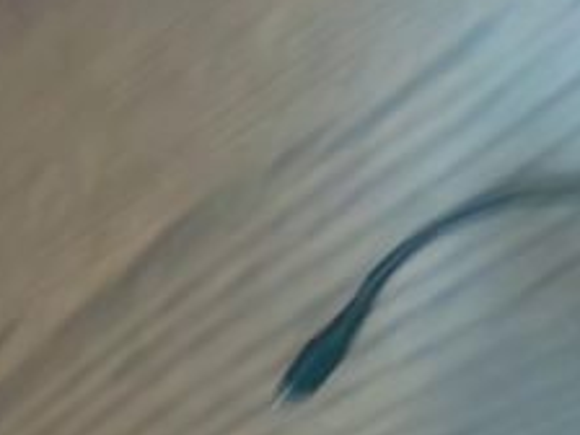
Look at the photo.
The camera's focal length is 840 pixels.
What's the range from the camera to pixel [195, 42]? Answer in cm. 27.1
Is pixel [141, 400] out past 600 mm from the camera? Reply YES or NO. NO
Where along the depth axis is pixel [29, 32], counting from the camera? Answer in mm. 297
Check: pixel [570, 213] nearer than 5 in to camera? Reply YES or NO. NO
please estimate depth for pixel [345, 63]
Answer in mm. 251
